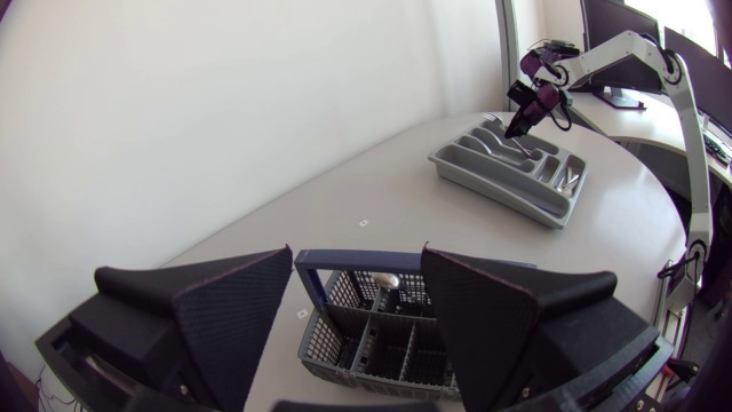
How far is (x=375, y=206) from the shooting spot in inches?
23.31

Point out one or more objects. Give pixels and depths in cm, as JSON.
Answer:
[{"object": "grey basket", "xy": [383, 337], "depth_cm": 28.7}]

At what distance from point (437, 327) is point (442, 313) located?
0.650 ft

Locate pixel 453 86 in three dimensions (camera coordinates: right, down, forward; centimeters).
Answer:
(40.9, -41.9, 97.1)

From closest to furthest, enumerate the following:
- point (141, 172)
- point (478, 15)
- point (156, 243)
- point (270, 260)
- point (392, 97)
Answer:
point (270, 260), point (141, 172), point (156, 243), point (392, 97), point (478, 15)

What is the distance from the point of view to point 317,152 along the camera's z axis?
29.57 inches

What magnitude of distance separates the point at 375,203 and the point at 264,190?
1.046 feet

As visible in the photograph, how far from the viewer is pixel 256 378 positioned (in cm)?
30.2

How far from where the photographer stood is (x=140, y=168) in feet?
1.553

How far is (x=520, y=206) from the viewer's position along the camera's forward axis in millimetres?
440

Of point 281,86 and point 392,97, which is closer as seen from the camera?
point 281,86

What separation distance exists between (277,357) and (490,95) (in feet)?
4.491

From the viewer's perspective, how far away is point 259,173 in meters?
0.672

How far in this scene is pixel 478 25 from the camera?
0.930m

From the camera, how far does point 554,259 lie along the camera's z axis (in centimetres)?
34.6

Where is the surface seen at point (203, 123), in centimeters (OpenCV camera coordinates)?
(-36.9, -15.5, 53.8)

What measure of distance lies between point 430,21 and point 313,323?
0.980m

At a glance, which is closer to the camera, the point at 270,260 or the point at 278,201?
the point at 270,260
